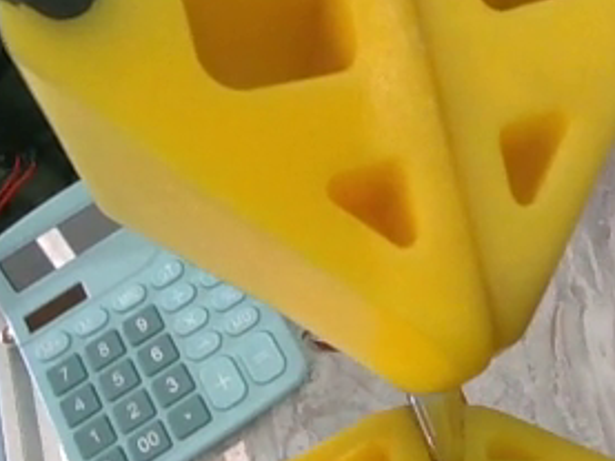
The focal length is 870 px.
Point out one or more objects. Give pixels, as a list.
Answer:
- keyring (434, 422)

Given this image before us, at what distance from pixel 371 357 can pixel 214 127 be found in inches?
0.92

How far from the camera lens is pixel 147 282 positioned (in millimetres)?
452

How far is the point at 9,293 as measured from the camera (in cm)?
46.6

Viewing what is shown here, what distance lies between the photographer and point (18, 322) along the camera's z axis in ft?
1.522

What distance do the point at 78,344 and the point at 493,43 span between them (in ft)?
1.375

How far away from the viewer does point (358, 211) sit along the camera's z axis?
62 mm

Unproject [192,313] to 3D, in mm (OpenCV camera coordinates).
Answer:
(-55, 39, 441)

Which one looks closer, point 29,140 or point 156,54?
point 156,54

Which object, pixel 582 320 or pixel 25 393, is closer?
pixel 582 320

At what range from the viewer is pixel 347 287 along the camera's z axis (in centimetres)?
5.9

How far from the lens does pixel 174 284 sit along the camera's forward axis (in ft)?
1.467

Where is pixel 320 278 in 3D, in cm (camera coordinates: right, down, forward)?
(0.1, 0.3, 6.0)

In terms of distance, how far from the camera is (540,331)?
406 millimetres

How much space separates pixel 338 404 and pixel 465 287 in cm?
37.2

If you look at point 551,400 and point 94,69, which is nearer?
point 94,69

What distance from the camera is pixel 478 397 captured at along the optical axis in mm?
402

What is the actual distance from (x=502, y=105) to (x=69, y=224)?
0.427 meters
